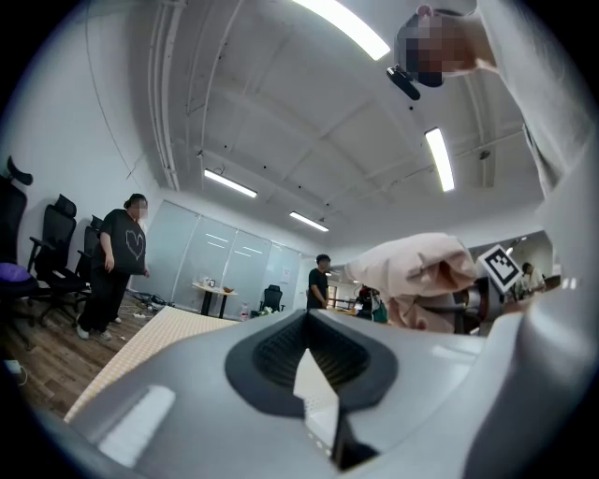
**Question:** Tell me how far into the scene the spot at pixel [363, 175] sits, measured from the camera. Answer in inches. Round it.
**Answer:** About 116 in.

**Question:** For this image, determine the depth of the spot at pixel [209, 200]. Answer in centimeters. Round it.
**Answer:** About 334 cm.

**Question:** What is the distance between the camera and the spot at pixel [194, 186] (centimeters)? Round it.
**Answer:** About 314 cm.

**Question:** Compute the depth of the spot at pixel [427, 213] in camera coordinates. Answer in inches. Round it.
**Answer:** About 111 in.

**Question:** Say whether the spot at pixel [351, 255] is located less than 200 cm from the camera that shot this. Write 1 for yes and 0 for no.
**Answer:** 0

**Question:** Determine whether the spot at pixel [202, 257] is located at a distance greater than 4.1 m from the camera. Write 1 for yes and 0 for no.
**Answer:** 0

